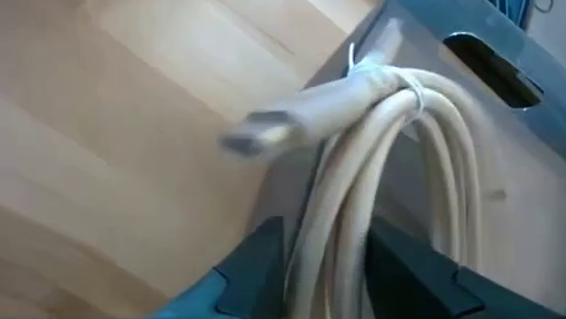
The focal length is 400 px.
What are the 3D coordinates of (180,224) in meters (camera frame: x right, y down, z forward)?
(-0.040, 0.025, 0.158)

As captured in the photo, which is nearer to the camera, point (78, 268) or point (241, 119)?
point (78, 268)

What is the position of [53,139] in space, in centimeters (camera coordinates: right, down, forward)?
(-8.1, -0.7, 14.6)

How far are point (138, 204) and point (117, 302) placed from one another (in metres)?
0.04

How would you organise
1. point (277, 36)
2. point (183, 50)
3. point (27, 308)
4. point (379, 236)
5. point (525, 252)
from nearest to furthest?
point (379, 236)
point (27, 308)
point (183, 50)
point (277, 36)
point (525, 252)

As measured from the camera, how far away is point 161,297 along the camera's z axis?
148mm

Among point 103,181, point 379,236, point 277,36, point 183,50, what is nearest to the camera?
point 379,236

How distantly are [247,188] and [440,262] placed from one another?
107mm

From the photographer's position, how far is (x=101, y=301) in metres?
0.14

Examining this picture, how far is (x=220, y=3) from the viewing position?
0.633ft

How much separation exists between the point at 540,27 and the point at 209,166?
238.1 cm

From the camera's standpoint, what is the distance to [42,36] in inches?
6.03

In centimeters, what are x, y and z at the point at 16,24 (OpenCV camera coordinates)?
(-9.7, -4.9, 15.0)

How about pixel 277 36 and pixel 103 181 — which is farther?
pixel 277 36

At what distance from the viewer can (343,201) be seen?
10.1cm

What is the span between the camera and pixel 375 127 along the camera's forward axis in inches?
4.12

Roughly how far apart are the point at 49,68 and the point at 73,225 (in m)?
0.06

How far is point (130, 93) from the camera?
16.2cm

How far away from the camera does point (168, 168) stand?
6.34 inches

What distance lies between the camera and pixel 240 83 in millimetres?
186

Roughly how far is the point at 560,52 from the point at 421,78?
2.43 m

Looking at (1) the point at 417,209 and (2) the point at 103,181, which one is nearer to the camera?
(2) the point at 103,181

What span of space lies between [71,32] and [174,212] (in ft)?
0.26
